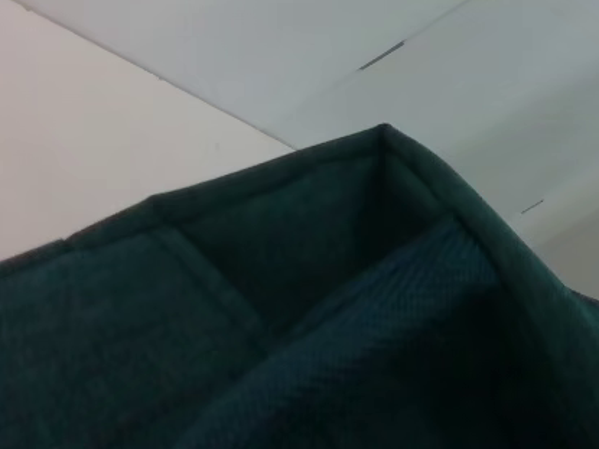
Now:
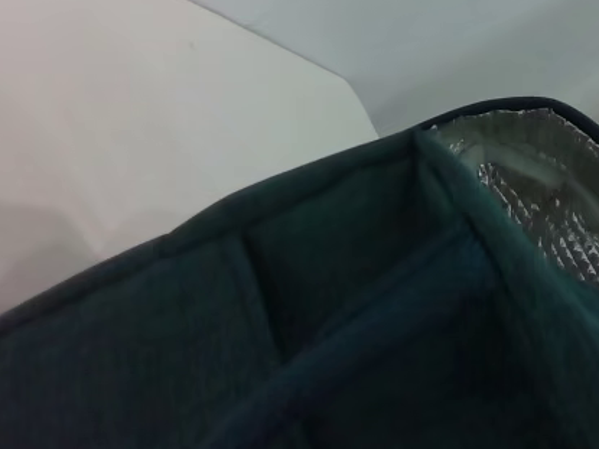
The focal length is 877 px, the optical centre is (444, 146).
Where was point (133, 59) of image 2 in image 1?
[171, 155]
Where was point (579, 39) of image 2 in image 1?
[565, 145]
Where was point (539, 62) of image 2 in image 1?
[528, 165]
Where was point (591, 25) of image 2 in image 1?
[575, 132]
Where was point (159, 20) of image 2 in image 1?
[192, 123]
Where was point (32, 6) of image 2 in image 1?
[94, 109]
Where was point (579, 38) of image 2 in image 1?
[565, 143]
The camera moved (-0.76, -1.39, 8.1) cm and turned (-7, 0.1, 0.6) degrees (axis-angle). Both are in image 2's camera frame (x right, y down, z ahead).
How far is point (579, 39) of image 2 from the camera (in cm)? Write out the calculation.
Match in image 1: (565, 145)
Lens distortion: small
With the camera's turn undone = (565, 145) rotated by (7, -0.1, -0.6) degrees = (564, 36)
Shift in x = 564 - 579 = -15 px
Pixels from centre = 564 - 444 = 120 px
Depth = (focal length × move right - pixels from centre × move ahead) / shift = (877 × (-0.76) - 120 × 8.1) / (-15) = (-666.52 - 972) / (-15) = -1638.52 / (-15) = 109.2 cm
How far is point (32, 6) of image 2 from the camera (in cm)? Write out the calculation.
Match in image 1: (94, 109)
Lens distortion: small
With the camera's turn undone = (94, 109) rotated by (7, -0.1, -0.6) degrees = (87, 4)
Shift in x = 87 - 32 = 55 px
Pixels from centre = 87 - 444 = -357 px
Depth = (focal length × move right - pixels from centre × move ahead) / shift = (877 × (-0.76) - (-357) × 8.1) / 55 = (-666.52 - (-2891.7)) / 55 = 2225.18 / 55 = 40.5 cm
